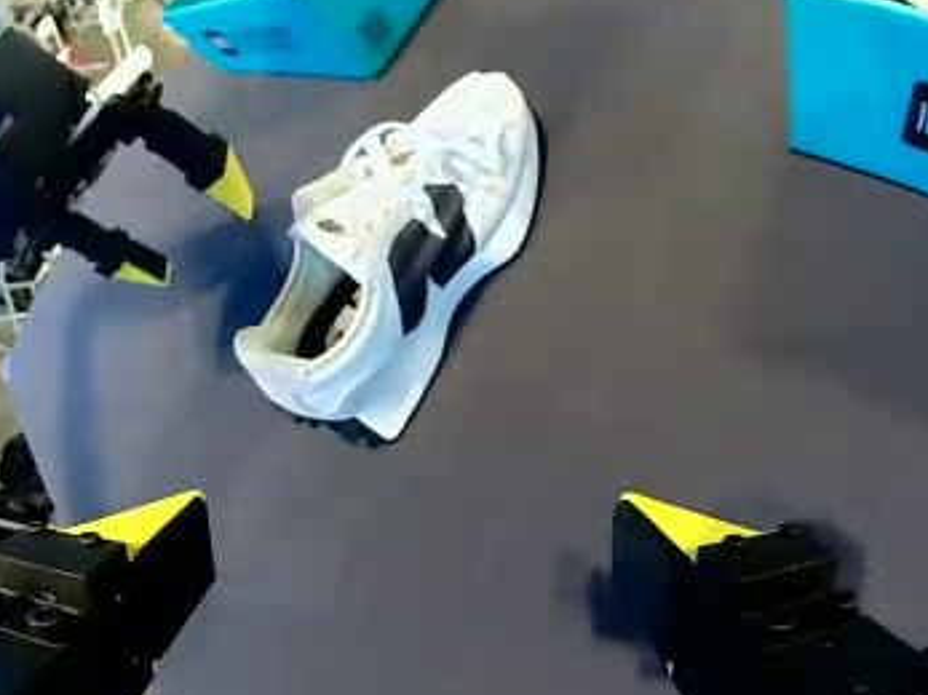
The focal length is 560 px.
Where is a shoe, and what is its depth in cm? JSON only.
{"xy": [426, 204], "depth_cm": 35.3}
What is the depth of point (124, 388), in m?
0.591
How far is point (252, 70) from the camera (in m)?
0.714
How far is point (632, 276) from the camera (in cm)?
34.2
